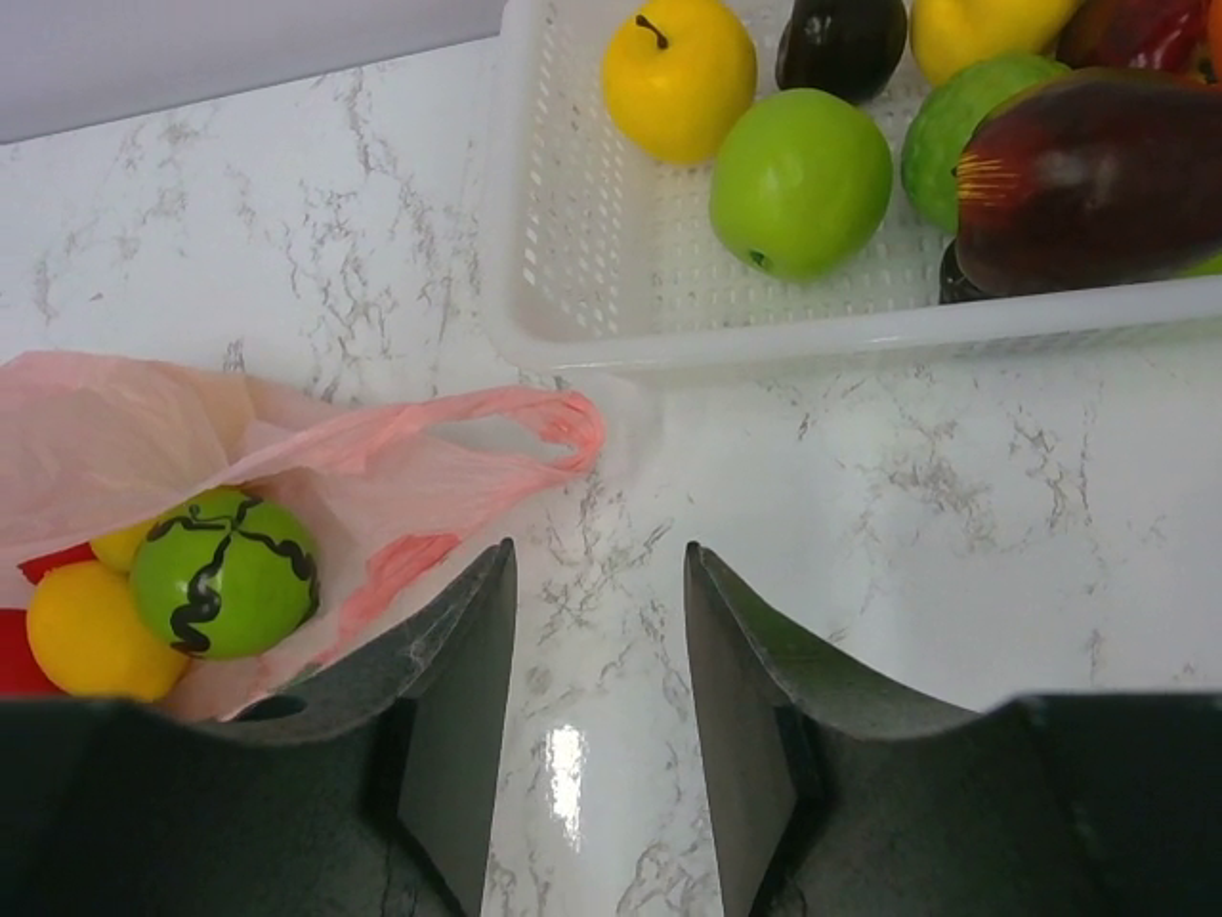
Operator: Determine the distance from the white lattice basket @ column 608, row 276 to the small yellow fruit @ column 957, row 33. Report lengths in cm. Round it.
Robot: 19
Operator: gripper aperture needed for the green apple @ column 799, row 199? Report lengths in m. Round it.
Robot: 0.08
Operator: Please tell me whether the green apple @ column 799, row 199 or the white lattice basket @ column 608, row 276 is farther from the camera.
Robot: white lattice basket
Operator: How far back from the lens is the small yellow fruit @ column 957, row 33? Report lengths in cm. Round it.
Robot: 34
